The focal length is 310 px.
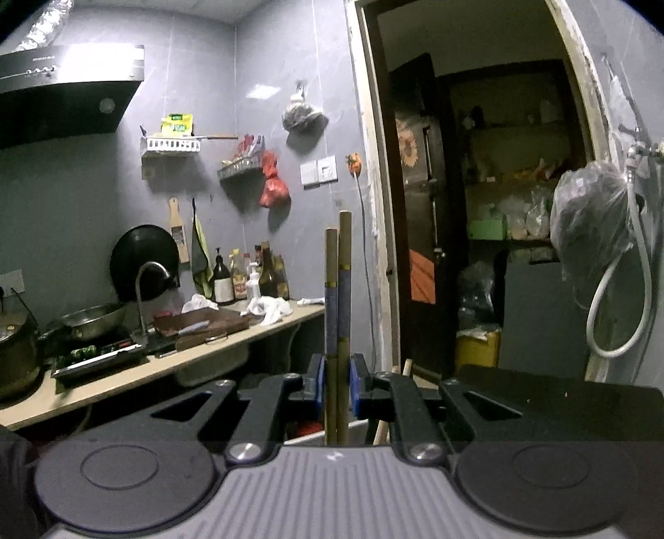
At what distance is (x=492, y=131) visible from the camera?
169.5 cm

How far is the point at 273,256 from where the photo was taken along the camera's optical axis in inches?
52.95

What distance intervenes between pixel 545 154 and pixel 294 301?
1767mm

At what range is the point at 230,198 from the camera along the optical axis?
139.8 cm

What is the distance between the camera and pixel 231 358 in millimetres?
1027

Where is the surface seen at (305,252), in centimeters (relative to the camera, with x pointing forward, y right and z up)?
(123.2, -13.1, 14.5)

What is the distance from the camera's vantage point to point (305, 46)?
99.9 cm

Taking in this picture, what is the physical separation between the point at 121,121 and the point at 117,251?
56.6 centimetres

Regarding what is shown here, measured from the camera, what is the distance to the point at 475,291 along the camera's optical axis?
1.767m

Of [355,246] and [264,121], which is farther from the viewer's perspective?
[264,121]

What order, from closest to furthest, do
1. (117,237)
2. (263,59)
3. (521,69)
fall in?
(117,237) < (263,59) < (521,69)

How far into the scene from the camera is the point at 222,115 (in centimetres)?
129.2

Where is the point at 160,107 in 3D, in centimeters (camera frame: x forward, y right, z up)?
(104.6, -80.0, 81.8)

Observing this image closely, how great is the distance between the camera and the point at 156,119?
1.046 m

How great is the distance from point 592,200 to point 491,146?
1.596 m

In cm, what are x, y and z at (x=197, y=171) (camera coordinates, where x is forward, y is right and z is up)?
(125.6, -65.0, 54.7)

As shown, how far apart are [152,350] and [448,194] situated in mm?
1612

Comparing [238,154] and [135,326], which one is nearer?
[135,326]

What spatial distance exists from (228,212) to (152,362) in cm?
87.3

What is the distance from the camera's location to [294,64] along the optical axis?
1056mm

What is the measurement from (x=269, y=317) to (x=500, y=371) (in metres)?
0.755

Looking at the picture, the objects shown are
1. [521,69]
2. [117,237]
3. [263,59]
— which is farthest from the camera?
[521,69]

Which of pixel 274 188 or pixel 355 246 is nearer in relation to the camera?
pixel 355 246
